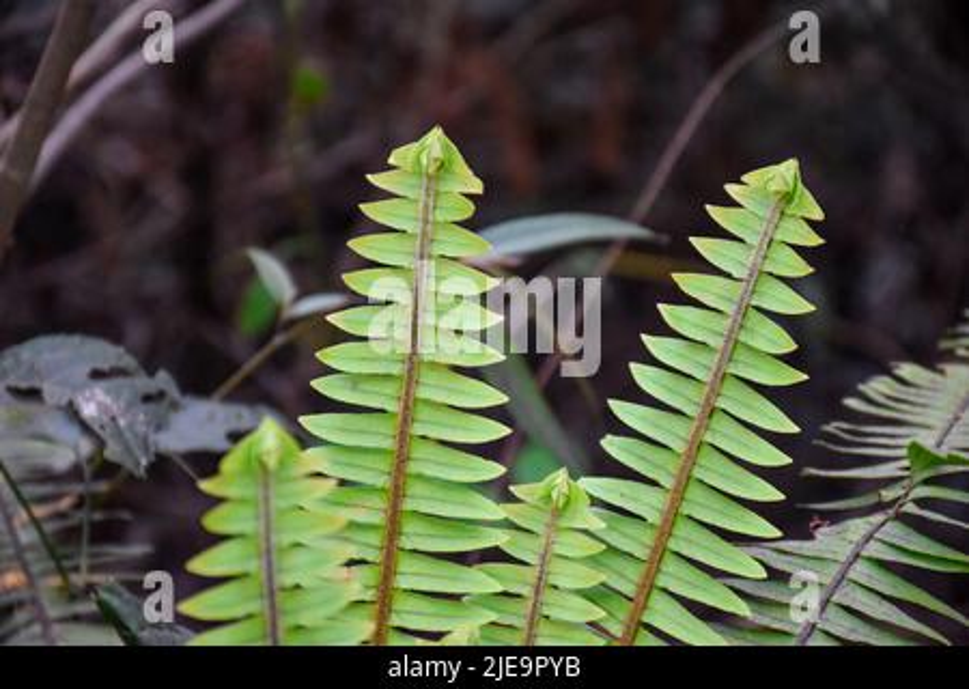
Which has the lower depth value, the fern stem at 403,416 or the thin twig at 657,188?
fern stem

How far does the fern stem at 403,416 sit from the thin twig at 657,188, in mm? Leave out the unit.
449

